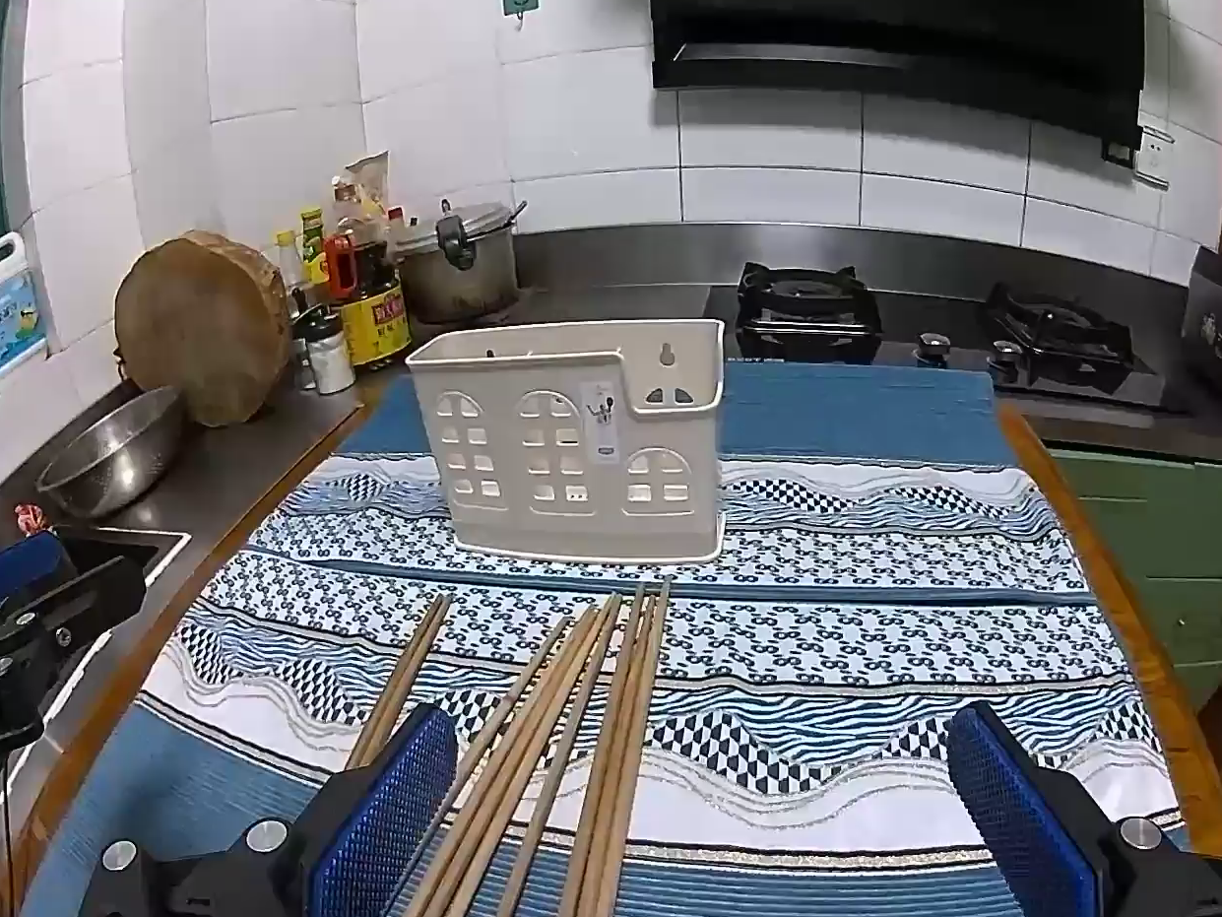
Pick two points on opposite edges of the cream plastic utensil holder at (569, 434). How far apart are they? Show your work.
Physical size ≈ 15.6 cm
Edge pixels: (565, 323), (565, 559)
Size in pixels = 559 - 323 = 236 px
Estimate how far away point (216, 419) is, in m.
0.686
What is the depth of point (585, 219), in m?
1.027
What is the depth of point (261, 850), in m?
0.058
